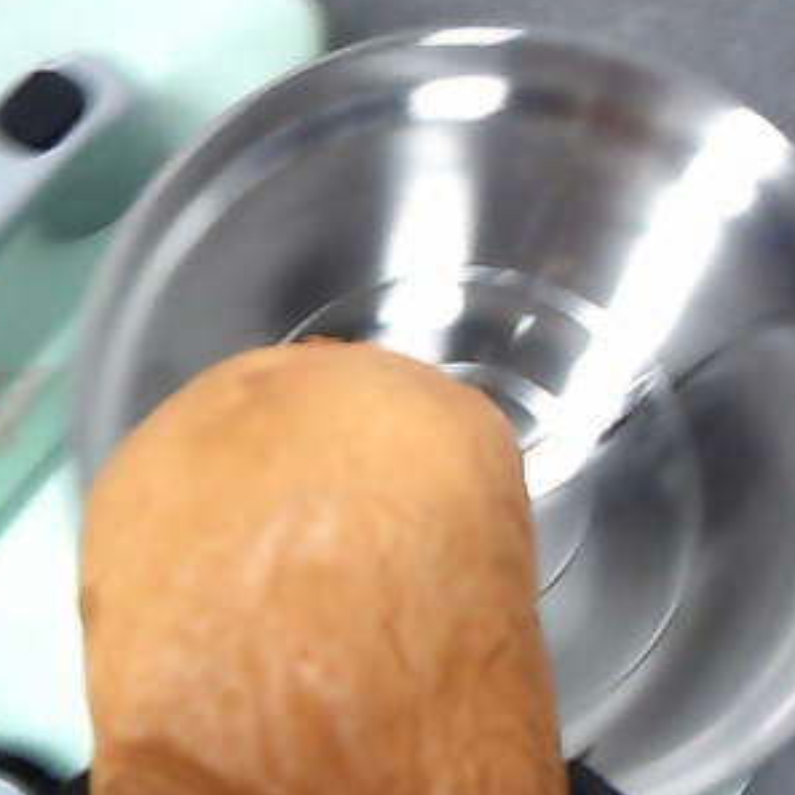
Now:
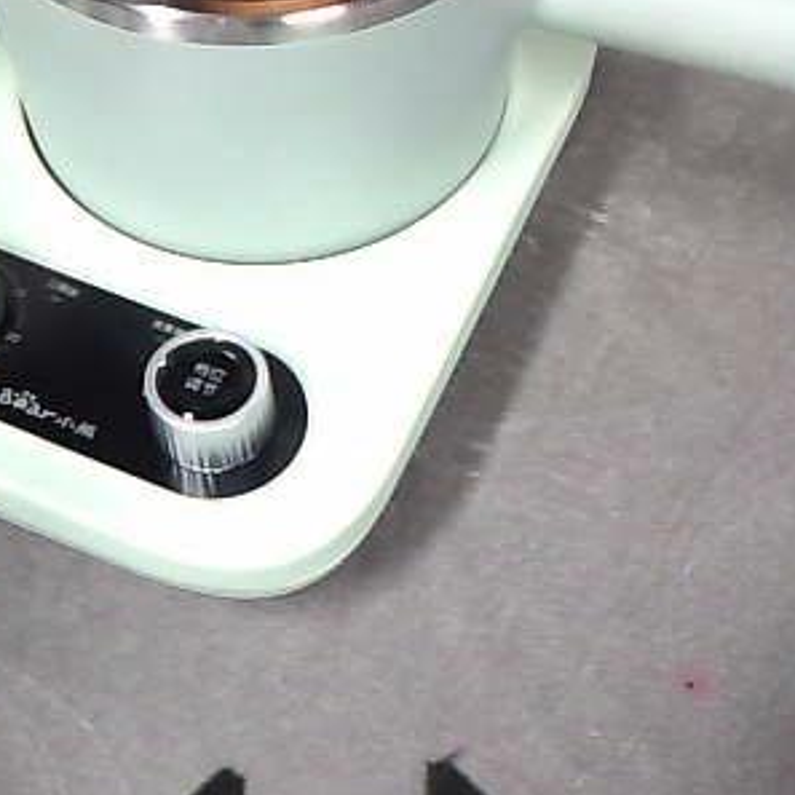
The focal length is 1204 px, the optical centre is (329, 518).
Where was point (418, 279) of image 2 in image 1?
out of view
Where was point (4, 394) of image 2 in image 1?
out of view
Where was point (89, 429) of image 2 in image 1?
out of view
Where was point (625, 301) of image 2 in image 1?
out of view
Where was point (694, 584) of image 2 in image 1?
out of view
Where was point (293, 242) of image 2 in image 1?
out of view
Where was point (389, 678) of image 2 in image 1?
out of view
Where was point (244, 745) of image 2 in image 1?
out of view
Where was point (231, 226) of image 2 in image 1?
out of view
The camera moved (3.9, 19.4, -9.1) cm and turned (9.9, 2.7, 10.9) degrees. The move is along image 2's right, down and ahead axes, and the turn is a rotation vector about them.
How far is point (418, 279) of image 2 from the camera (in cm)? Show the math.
Match in image 1: out of view, so can't triangulate
Depth: about 35.0 cm
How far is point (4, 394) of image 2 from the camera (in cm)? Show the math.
Match in image 1: out of view, so can't triangulate
Depth: about 33.1 cm
